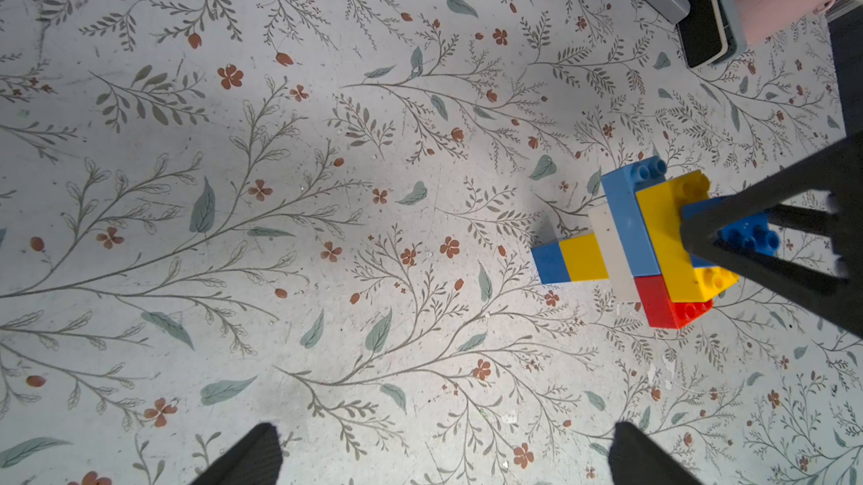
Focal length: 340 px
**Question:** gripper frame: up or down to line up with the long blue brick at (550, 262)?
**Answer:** down

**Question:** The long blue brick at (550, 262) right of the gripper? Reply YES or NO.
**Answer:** YES.

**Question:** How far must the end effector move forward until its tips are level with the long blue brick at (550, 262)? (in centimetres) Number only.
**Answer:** 18.8

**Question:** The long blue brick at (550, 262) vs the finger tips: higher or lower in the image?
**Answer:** Higher.

